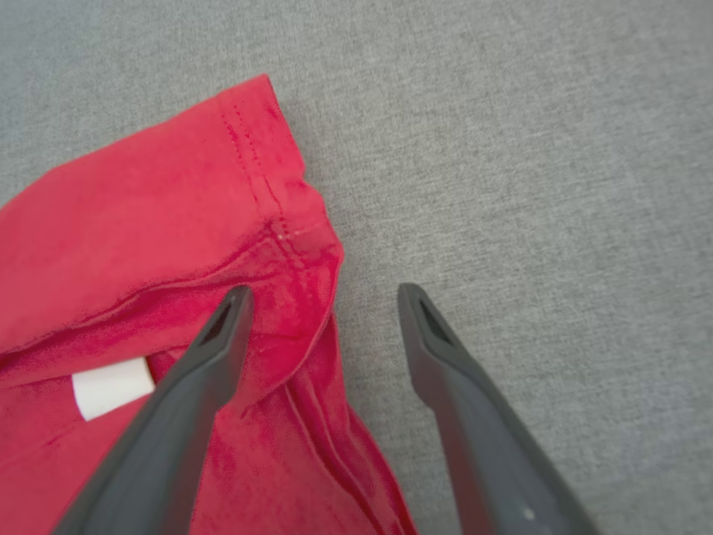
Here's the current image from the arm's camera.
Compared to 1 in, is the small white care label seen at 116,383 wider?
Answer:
no
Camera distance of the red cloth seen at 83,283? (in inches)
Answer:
around 4.3 in
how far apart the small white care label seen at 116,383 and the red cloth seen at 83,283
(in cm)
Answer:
around 3.5 cm
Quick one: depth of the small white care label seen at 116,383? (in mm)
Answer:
around 118 mm
